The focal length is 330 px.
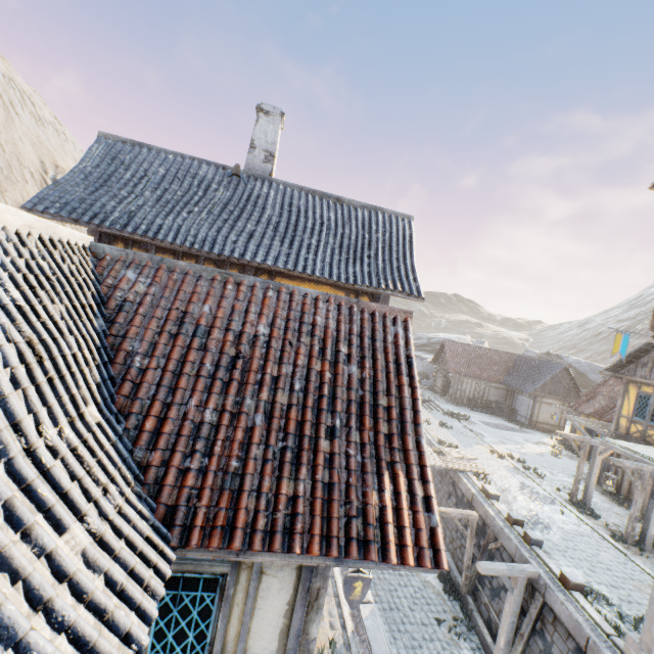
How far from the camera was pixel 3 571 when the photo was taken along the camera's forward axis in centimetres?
197

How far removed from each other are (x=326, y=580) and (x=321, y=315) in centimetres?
373

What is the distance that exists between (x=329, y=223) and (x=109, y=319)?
7.22m

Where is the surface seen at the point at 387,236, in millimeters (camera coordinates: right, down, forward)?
(1994, -2967, 10727)

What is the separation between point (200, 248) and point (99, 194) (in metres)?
3.05

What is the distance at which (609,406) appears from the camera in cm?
2159

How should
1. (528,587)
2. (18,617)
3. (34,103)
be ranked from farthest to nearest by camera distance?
1. (34,103)
2. (528,587)
3. (18,617)

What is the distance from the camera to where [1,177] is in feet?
161

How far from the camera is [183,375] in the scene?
439 centimetres

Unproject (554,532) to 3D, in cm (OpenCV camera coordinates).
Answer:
(816, 739, 1173)

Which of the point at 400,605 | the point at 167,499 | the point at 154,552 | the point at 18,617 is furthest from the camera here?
the point at 400,605

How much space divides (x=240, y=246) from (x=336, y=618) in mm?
8666

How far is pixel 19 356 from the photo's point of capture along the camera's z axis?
113 inches

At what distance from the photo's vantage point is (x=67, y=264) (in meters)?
4.31

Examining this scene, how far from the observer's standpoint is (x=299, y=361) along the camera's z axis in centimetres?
495

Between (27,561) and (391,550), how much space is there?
3329mm

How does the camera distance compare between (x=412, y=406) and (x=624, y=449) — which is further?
(x=624, y=449)

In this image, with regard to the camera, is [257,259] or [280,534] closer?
[280,534]

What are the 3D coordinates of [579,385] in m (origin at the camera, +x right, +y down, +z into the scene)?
(31.95, 7.42, 41.31)

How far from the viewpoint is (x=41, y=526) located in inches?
89.7

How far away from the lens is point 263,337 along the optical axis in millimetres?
5047

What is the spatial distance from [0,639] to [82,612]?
20.0 inches

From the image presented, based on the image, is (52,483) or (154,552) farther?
(154,552)
